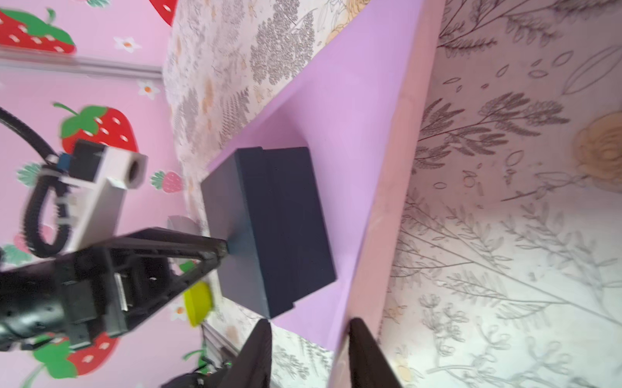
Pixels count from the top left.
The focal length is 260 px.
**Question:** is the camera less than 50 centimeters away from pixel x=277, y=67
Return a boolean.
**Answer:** True

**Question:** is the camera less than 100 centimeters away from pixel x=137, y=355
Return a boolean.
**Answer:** True

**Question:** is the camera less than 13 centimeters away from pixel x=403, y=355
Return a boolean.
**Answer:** False

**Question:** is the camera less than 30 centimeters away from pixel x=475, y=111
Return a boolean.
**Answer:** True

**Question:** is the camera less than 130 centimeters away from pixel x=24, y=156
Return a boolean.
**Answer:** True

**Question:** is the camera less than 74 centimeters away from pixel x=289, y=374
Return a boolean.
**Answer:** True

